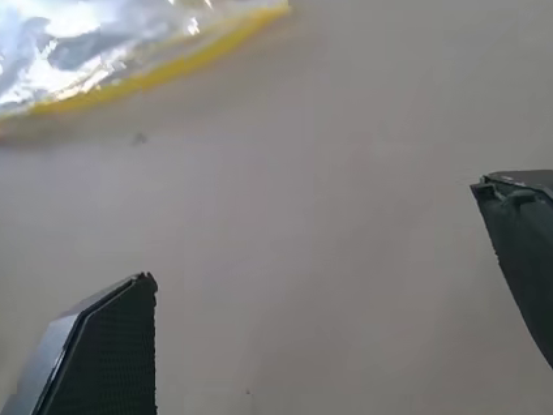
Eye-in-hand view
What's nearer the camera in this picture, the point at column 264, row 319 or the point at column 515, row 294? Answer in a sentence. It looks like the point at column 515, row 294 is nearer.
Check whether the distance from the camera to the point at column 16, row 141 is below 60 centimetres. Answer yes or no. yes
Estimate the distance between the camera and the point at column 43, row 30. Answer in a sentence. I'd estimate 31 centimetres.
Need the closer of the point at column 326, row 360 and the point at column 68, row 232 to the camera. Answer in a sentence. The point at column 326, row 360 is nearer.
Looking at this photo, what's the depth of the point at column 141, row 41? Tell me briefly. 28 centimetres from the camera.
